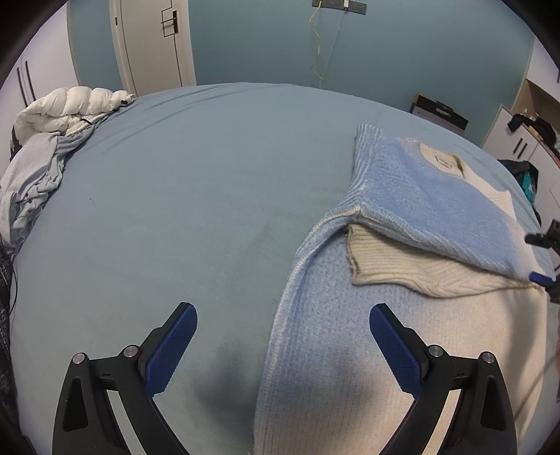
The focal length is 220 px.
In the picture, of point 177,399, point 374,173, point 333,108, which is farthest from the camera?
point 333,108

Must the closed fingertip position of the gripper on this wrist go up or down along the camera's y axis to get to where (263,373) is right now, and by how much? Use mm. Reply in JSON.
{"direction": "down", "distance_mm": 87}

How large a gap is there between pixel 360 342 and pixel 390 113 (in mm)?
635

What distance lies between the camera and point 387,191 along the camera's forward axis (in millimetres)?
288

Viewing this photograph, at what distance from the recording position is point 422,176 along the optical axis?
1.097 feet

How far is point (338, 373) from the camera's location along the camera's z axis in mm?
174

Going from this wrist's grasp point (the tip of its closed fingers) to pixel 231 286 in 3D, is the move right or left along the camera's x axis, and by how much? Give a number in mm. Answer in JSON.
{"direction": "left", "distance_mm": 55}

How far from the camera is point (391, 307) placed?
210mm

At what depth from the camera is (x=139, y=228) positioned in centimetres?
27.2

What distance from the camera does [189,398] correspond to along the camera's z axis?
0.157 metres

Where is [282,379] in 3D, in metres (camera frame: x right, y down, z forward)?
(0.000, 0.126, 0.169)

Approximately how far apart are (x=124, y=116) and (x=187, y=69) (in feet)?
4.028

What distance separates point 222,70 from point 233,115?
1351 mm

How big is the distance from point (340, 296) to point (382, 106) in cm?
64.3

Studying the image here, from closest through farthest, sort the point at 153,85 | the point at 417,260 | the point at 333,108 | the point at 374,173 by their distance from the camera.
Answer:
the point at 417,260 < the point at 374,173 < the point at 333,108 < the point at 153,85

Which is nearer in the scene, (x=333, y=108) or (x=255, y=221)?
(x=255, y=221)

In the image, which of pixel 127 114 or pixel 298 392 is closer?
pixel 298 392

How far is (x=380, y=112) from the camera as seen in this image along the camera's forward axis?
0.506 meters

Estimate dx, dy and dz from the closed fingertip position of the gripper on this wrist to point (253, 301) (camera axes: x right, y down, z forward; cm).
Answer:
(-3.0, 2.7, 8.8)

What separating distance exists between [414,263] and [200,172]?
35.1 centimetres

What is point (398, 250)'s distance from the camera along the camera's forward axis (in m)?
0.240

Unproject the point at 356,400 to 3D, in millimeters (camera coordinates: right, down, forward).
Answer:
(71, 152, 158)

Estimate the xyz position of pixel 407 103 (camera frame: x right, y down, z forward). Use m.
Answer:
(0.931, -1.030, 1.167)

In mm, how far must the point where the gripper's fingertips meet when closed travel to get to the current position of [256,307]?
94

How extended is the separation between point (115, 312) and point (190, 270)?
121 mm

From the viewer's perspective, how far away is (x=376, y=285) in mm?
225

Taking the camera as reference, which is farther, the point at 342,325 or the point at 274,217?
the point at 274,217
